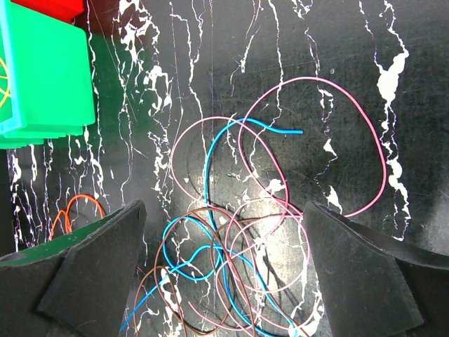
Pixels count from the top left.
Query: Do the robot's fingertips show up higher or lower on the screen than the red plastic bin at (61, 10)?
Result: lower
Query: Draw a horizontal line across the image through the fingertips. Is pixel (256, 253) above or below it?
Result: below
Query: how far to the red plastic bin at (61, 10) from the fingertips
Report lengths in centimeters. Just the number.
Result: 28.7
